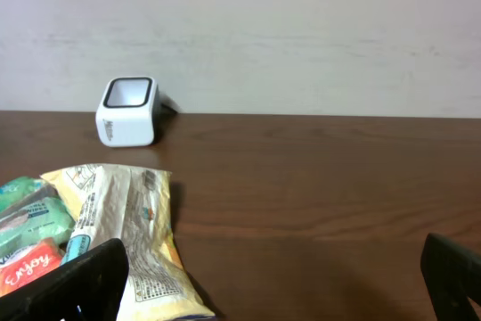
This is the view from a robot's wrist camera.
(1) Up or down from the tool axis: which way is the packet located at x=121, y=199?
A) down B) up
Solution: A
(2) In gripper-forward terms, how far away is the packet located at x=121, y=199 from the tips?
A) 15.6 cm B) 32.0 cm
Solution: A
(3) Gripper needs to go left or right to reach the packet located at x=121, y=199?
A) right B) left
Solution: B
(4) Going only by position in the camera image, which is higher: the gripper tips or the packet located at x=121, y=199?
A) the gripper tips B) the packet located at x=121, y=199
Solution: B
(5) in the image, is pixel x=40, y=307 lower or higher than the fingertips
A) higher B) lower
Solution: B
